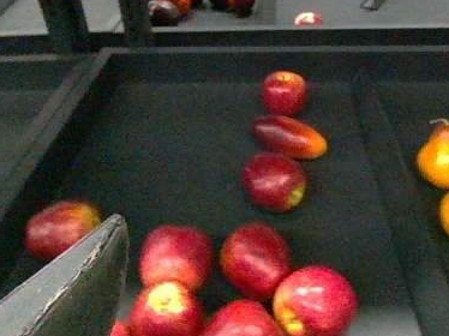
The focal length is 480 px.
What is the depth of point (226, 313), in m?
0.475
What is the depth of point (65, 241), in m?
0.579
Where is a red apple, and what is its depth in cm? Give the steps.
Pixel: (314, 306)
Edge pixels: (284, 330), (347, 282)
Size in the image = √((347 − 284)² + (330 − 282)²) = 79 px
Actual size ≈ 8.3 cm
Depth = focal length × actual size / size in the image = 480 × 8.3 / 79 = 50.4 cm
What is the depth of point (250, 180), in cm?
67.4
